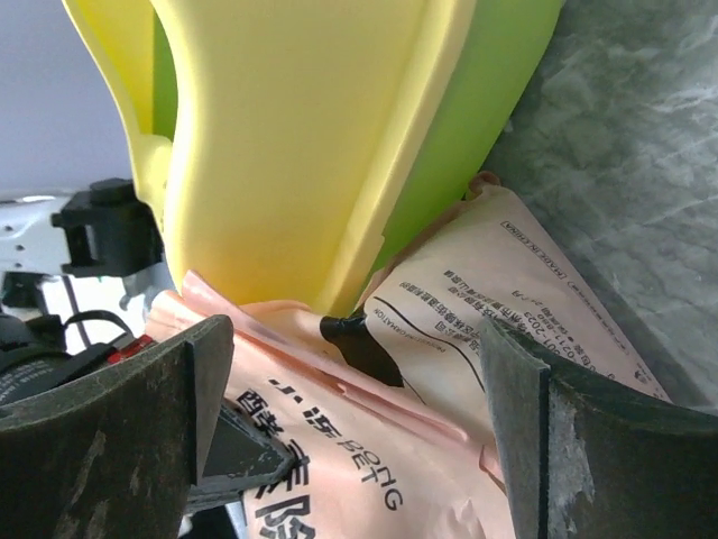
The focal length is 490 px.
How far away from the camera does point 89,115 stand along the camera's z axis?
2.323 ft

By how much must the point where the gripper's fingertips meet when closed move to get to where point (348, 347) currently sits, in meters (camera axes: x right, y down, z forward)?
(-0.003, 0.009, 0.021)

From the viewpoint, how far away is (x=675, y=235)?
0.570ft

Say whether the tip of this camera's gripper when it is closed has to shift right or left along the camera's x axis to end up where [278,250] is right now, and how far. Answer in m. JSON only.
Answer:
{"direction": "left", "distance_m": 0.029}

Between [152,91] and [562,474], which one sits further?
[152,91]

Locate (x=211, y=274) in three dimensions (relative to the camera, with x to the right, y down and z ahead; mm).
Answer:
(-55, 2, 183)

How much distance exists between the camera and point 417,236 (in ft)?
0.669

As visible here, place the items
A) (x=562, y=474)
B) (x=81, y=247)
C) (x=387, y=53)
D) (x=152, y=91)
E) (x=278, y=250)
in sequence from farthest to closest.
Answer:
(x=81, y=247), (x=152, y=91), (x=278, y=250), (x=387, y=53), (x=562, y=474)

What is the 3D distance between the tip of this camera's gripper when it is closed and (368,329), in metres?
0.019

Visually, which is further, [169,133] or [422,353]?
[169,133]

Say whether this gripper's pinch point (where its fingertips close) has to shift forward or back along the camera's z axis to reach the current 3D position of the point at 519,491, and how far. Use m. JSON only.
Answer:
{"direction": "back", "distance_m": 0.039}

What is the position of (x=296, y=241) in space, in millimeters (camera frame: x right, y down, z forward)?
(-23, -10, 183)

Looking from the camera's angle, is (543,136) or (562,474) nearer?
(562,474)

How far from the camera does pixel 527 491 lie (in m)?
0.104

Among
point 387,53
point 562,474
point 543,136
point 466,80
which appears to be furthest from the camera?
point 543,136

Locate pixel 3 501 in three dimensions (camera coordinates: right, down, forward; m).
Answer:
(-0.043, 0.028, 0.061)

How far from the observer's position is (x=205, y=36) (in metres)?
0.120

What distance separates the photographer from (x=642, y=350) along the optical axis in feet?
0.632

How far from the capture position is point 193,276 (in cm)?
17.3

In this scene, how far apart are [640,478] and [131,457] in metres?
0.084

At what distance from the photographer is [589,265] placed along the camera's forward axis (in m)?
0.204

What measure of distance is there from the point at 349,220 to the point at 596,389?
0.115 m

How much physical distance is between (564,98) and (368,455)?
16.1cm

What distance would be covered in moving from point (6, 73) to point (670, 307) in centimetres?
74.9

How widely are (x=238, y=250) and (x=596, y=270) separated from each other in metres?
0.146

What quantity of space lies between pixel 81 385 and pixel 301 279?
0.358ft

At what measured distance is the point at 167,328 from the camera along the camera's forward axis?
18.7cm
